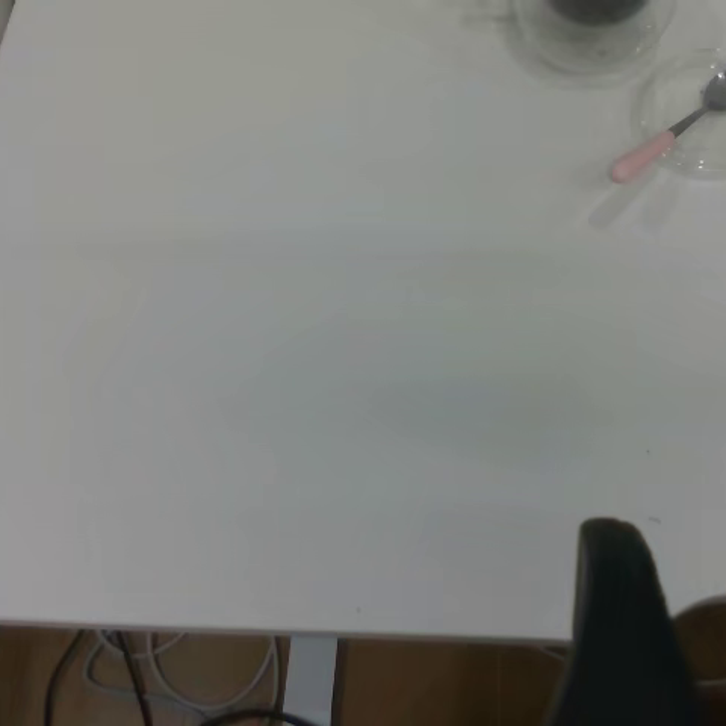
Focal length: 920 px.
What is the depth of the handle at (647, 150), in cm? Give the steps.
True size ≈ 4.8 cm
Endpoints: (612, 180), (671, 131)
Apparent size = √((671 − 612)² + (180 − 131)²) = 77 px
Distance = focal length × true size / apparent size = 920 × 4.8 / 77 = 57.4 cm
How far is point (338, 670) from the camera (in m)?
1.158
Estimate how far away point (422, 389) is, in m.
0.500
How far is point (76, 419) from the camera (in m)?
0.495
